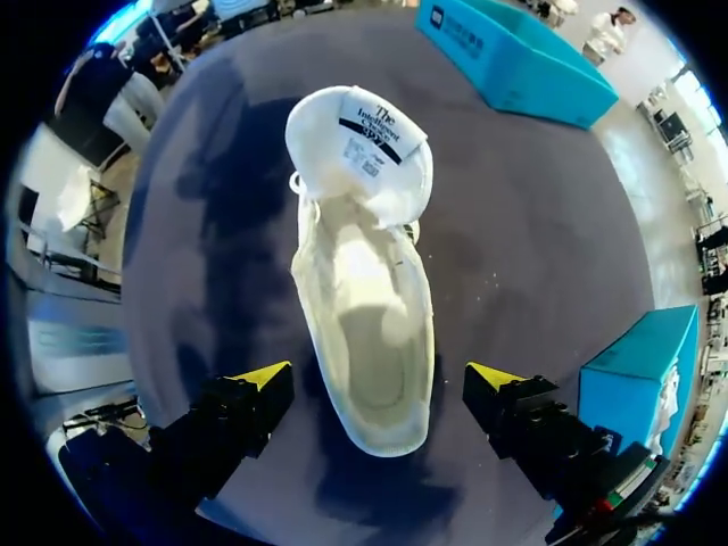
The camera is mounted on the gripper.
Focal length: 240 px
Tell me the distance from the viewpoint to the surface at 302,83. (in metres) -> 0.272 metres
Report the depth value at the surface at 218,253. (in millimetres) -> 228 millimetres
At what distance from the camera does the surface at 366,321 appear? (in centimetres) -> 22.2 centimetres
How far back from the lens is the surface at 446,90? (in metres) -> 0.278 metres
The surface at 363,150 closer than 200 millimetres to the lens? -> Yes
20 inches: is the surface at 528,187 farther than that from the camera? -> No
